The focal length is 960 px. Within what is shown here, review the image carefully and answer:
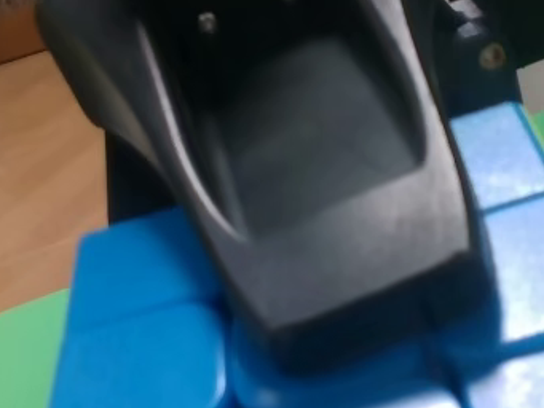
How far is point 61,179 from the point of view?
2.17 metres

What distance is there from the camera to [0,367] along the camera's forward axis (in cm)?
67.5

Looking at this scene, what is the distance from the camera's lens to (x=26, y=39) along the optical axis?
3.01 m

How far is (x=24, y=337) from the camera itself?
69.7 cm

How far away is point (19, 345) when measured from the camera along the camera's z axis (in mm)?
691

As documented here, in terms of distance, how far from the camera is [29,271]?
1.86 m

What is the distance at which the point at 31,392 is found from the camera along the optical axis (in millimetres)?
643

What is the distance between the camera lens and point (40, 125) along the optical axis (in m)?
2.48

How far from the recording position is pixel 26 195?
2.15 m
